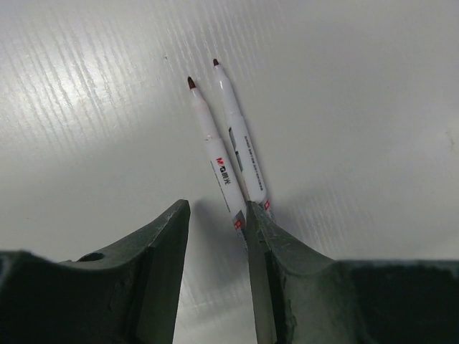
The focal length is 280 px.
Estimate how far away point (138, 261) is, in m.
0.072
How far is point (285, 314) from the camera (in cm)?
6.0
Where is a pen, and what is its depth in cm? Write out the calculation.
Pixel: (222, 168)
Opposite edges: (188, 77), (245, 228)
Apparent span = √((245 − 188)² + (228 − 77)²) = 161 px
Real span ≈ 8.8 cm
Depth = focal length × real span ÷ apparent span = 280 × 8.8 ÷ 161 = 15.3 cm
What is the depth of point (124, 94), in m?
0.150
